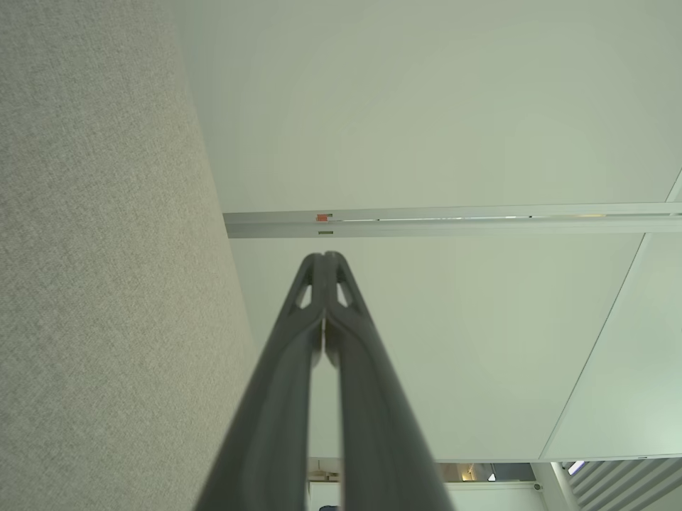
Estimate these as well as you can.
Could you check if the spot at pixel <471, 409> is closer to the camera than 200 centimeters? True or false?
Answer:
true
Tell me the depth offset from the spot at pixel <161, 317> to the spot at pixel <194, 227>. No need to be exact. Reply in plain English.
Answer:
The offset in depth of the spot at pixel <194, 227> relative to the spot at pixel <161, 317> is 6 centimeters.
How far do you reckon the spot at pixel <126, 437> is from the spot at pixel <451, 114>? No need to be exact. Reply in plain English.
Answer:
A string stretched from the spot at pixel <126, 437> to the spot at pixel <451, 114> would measure 68 centimeters.
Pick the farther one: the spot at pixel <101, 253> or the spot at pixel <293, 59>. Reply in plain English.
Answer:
Between the spot at pixel <101, 253> and the spot at pixel <293, 59>, the one lying at greater depth is the spot at pixel <293, 59>.
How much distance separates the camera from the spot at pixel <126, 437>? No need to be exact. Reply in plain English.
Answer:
The z-distance from the camera to the spot at pixel <126, 437> is 23 centimeters.
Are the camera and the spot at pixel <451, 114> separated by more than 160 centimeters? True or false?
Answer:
false
